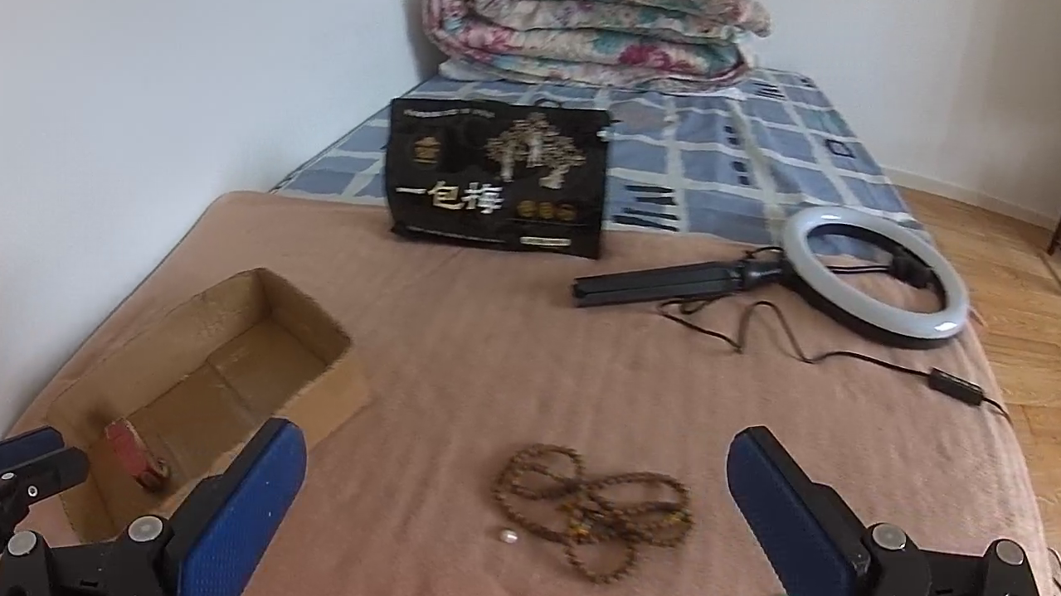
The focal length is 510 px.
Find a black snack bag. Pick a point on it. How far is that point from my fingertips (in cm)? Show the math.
Where the fingertips would meet: at (515, 414), depth ≈ 12.9 cm
Black snack bag: at (473, 172), depth ≈ 51.9 cm
Forward = object depth − fingertip depth = 51.9 − 12.9 = 39.0 cm
Right of the fingertips ≈ -4.0 cm
Down from the fingertips ≈ -14.2 cm
Total distance = √(forward² + right² + down²) = √(39.0² + (-4.0)² + (-14.2)²) = 41.7 cm
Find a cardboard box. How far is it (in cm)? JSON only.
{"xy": [247, 351], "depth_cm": 42.2}
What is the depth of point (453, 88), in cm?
110.5
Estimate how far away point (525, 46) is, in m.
1.032
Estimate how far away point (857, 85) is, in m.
1.250
